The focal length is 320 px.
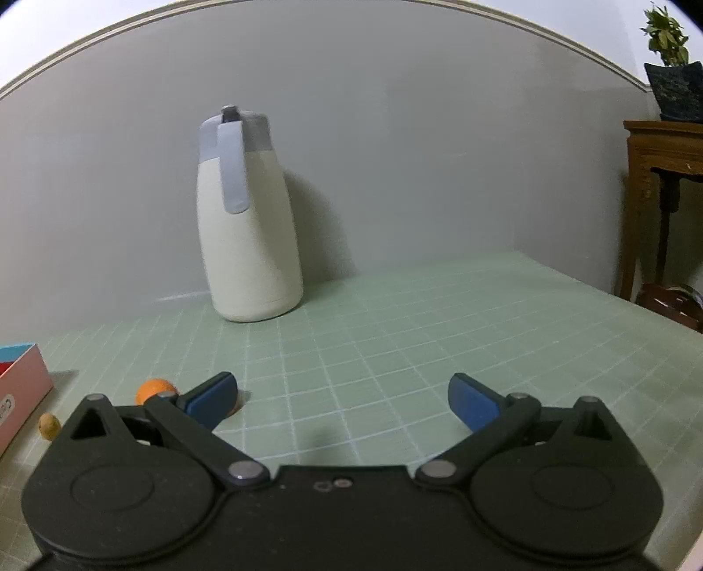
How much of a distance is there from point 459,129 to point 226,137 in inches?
16.41

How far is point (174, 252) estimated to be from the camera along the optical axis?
1.576 feet

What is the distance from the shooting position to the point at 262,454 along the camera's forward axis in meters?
0.20

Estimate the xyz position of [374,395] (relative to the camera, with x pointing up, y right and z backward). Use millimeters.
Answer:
(-76, 24, -248)

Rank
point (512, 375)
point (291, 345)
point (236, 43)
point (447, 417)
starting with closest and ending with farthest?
1. point (447, 417)
2. point (512, 375)
3. point (291, 345)
4. point (236, 43)

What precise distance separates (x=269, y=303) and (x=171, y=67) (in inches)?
17.01

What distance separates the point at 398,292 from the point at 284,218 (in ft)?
0.61

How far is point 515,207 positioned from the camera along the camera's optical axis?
1.897 ft

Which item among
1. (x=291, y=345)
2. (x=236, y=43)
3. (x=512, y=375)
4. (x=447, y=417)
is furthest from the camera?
(x=236, y=43)

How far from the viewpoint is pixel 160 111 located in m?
0.40

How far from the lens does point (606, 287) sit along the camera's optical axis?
2.372 ft

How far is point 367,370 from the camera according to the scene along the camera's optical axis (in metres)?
0.28

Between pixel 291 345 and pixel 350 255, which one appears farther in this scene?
pixel 350 255

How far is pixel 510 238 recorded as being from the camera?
595mm

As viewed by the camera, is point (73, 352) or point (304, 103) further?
point (304, 103)

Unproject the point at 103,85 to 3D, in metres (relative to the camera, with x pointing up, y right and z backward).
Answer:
(0.371, -0.419, -0.357)

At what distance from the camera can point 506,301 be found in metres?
0.38

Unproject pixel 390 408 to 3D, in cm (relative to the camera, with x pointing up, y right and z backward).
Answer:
(-8.1, 3.4, -23.0)

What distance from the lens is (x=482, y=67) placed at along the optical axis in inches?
18.75

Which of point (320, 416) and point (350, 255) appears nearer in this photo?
point (320, 416)

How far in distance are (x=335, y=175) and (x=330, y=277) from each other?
0.17 m

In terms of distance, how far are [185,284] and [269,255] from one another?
21.0cm

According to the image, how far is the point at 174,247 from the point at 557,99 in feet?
2.79
